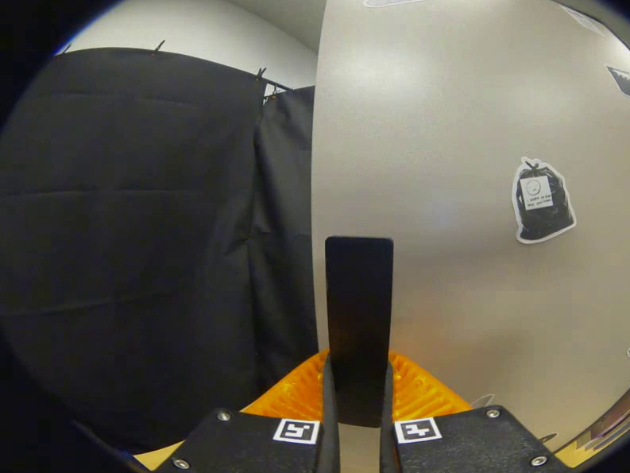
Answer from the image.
How far away does the flat black handle near (358, 314) sit from the point where this was shot? Report lengths in inches. Number only. -> 4.4
What is the depth value of the door near (483, 185)? Report lengths in inches. Number only. -> 4.7
Distance to pixel (391, 83) exceeds distance to pixel (338, 344) by how much? Report lengths in inches. Number only. -> 0.9
